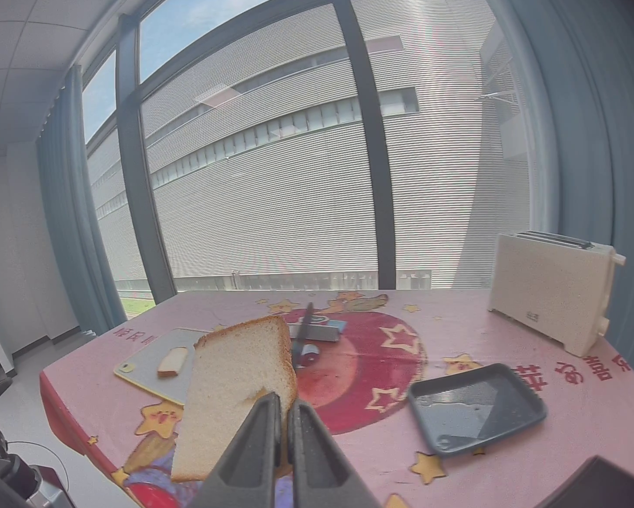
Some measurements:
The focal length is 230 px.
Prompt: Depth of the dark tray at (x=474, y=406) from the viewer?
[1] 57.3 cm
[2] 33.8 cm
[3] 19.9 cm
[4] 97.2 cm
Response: 3

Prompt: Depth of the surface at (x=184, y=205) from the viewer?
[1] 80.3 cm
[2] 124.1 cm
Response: 2

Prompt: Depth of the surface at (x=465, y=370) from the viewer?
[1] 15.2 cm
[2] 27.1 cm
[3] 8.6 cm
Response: 2

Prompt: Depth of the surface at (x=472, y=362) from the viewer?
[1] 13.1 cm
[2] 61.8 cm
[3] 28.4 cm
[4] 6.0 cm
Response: 3

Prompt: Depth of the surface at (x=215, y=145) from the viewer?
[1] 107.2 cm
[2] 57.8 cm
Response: 1

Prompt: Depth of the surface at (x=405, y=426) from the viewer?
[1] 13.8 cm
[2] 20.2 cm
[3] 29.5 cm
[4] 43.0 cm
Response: 2

